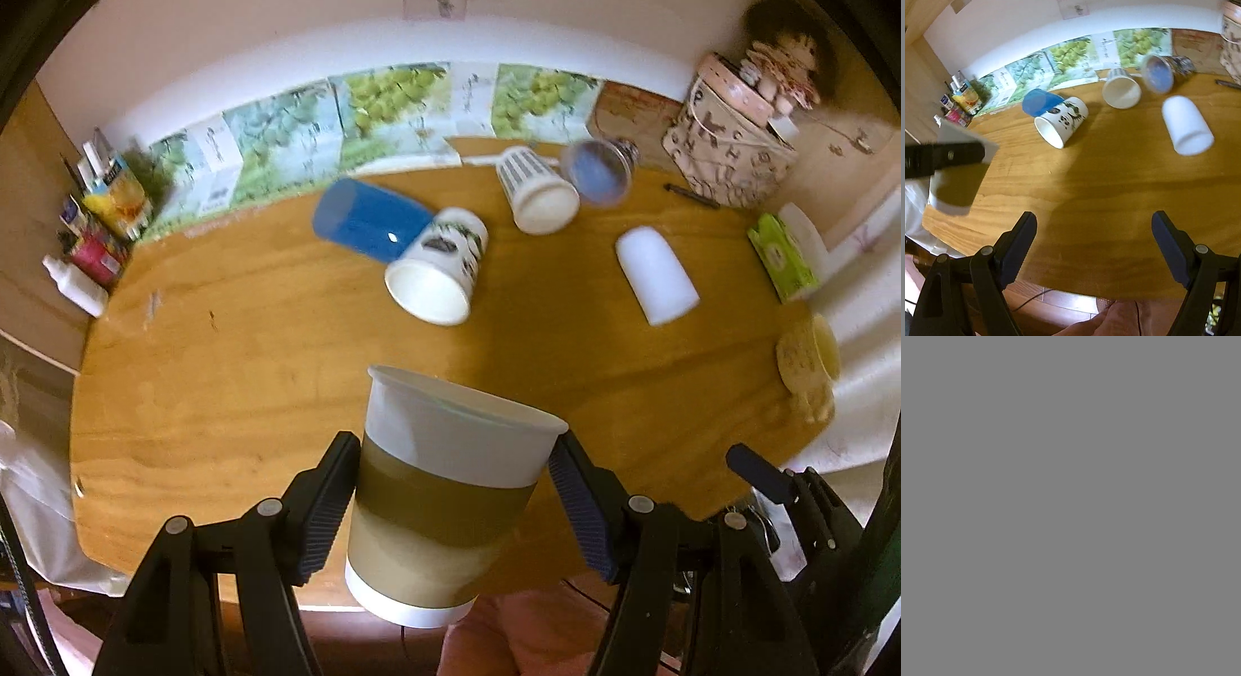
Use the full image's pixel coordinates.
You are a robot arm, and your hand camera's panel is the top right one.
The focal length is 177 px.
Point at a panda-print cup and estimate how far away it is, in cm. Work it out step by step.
Pixel: (1061, 122)
Endpoints: (1049, 109), (1076, 130)
Size in pixels = √((1076 − 1049)² + (130 − 109)²) = 34 px
True size ≈ 5.9 cm
Distance from the camera = focal length × true size ÷ size in pixels = 177 × 5.9 ÷ 34 = 30.7 cm
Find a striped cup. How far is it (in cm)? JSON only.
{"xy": [1121, 88], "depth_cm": 31.0}
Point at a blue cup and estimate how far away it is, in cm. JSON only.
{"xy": [1039, 101], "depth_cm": 34.8}
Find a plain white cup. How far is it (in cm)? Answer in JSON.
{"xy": [1186, 124], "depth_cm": 22.2}
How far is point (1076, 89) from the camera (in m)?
0.42
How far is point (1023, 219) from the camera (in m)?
0.10
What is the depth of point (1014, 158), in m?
0.35
